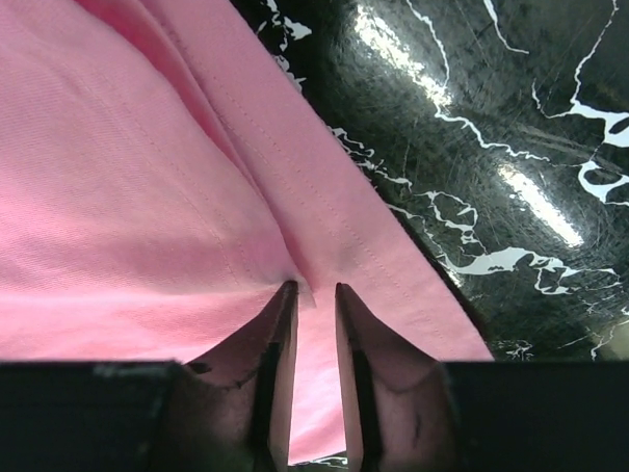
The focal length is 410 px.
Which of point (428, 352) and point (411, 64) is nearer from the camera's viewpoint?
point (411, 64)

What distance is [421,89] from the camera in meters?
0.112

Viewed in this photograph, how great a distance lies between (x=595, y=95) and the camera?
0.117 meters

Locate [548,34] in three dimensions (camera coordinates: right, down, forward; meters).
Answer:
(0.061, -0.052, 0.105)

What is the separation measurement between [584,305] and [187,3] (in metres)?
0.205

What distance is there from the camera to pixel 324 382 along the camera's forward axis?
0.215 meters

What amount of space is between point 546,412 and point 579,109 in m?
0.120

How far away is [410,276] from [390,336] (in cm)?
7.0

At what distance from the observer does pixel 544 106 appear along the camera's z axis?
0.389 ft

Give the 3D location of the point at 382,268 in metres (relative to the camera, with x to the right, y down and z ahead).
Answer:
(0.026, 0.013, 0.157)

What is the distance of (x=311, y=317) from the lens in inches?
6.84

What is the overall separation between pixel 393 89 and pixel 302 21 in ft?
0.100

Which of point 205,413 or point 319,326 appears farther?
point 319,326

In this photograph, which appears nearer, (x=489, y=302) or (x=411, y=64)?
(x=411, y=64)

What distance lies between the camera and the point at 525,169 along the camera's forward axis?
13.4 centimetres

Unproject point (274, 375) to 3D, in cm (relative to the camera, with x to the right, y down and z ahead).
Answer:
(-0.7, 2.5, 7.3)

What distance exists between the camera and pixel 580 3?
100 mm

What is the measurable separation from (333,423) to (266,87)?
0.689ft

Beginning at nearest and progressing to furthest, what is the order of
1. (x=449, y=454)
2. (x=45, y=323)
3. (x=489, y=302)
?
(x=449, y=454) < (x=45, y=323) < (x=489, y=302)

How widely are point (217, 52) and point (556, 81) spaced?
0.093 metres

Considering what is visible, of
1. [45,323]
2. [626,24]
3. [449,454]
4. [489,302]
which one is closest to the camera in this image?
[449,454]

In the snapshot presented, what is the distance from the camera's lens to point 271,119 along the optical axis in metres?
0.113

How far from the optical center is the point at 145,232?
13.1 centimetres
